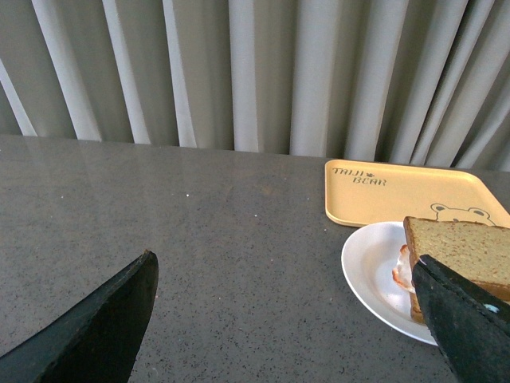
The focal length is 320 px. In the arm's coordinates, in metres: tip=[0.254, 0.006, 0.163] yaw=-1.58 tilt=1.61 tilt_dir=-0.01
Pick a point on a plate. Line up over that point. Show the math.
Plate: at (370, 250)
Going straight down, the gripper lands: below the picture
Gap right in the picture ≈ 0.157 m
Gap up in the picture ≈ 0.270 m
Picture right, in the arm's axes = (cos(yaw), sin(yaw)) = (cos(-1.58), sin(-1.58)) = (-0.009, -1.000)
Picture up, in the arm's axes = (-sin(yaw), cos(yaw)) = (1.000, -0.009)
Move = gap right × picture right + gap up × picture up = 0.157 × (-0.009, -1.000) + 0.270 × (1.000, -0.009) = (0.269, -0.159) m
Goal = tip + move = (0.254, 0.006) + (0.269, -0.159) = (0.523, -0.153) m
Distance to move = √(0.269² + (-0.159)²) = 0.312 m
Lined up before moving (within 0.02 m)? 0.312 ≥ 0.02, so no
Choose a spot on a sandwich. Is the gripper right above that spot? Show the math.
Sandwich: at (473, 249)
Going straight down, the gripper lands: below the picture
Gap right in the picture ≈ 0.248 m
Gap up in the picture ≈ 0.212 m
Picture right, in the arm's axes = (cos(yaw), sin(yaw)) = (cos(-1.58), sin(-1.58)) = (-0.009, -1.000)
Picture up, in the arm's axes = (-sin(yaw), cos(yaw)) = (1.000, -0.009)
Move = gap right × picture right + gap up × picture up = 0.248 × (-0.009, -1.000) + 0.212 × (1.000, -0.009) = (0.210, -0.250) m
Goal = tip + move = (0.254, 0.006) + (0.210, -0.250) = (0.464, -0.244) m
Distance to move = √(0.210² + (-0.250)²) = 0.326 m
Lined up (within 0.02 m)? 0.326 ≥ 0.02, so no
